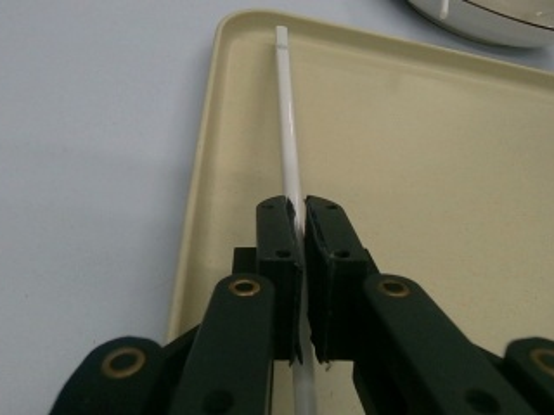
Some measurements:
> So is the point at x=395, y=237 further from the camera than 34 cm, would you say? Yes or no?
no
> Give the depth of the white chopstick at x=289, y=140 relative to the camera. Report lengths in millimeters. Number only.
142
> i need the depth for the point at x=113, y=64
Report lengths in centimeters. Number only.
17.7
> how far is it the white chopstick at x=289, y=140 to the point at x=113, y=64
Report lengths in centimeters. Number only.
10.1
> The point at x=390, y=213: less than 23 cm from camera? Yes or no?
yes
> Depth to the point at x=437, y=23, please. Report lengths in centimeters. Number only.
29.3
